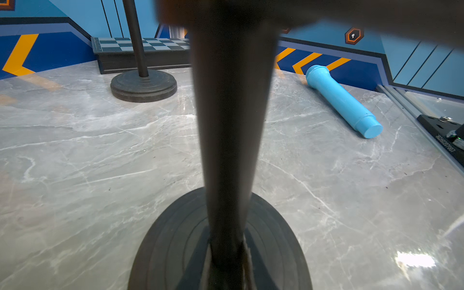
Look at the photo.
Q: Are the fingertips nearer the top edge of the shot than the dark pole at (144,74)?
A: no
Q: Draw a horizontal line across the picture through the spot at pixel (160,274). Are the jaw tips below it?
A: no
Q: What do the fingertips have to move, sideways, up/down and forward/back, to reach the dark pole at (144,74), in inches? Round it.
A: left 6 in, up 2 in, forward 10 in
